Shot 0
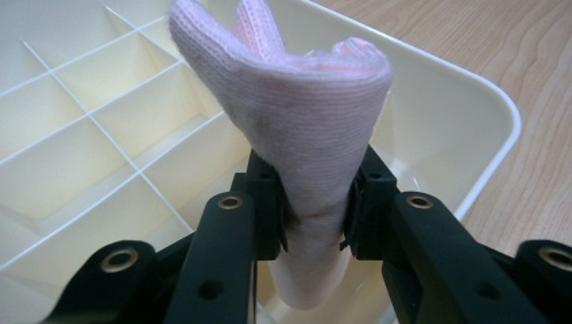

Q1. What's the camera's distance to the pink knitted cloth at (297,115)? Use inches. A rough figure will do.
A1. Roughly 3 in.

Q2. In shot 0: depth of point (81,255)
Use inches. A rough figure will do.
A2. Roughly 5 in.

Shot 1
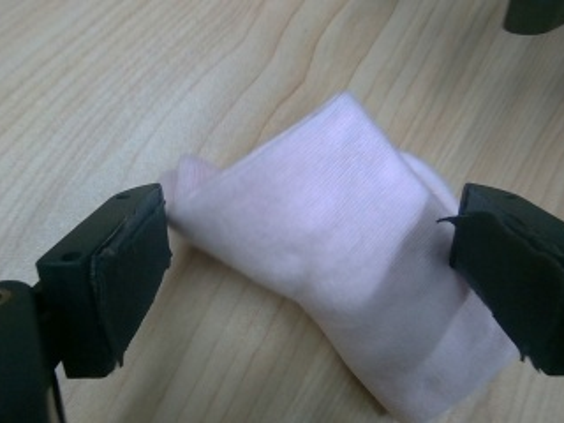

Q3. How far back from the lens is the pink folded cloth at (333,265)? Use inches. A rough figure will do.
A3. Roughly 4 in.

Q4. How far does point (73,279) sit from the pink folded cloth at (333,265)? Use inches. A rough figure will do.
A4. Roughly 2 in.

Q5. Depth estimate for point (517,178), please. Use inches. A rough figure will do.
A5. Roughly 6 in.

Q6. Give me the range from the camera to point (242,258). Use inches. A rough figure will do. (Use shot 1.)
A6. Roughly 4 in.

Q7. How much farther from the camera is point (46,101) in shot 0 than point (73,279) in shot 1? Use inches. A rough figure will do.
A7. 5 in.

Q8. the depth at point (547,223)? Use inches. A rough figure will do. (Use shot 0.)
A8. Roughly 7 in.

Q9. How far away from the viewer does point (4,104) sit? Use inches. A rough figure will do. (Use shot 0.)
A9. Roughly 7 in.

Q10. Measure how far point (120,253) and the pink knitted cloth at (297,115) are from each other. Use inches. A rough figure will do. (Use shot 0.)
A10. Roughly 2 in.

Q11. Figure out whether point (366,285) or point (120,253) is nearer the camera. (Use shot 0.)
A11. Point (120,253).

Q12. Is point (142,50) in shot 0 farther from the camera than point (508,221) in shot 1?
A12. Yes.

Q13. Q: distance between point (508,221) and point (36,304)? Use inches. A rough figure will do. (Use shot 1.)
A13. Roughly 3 in.

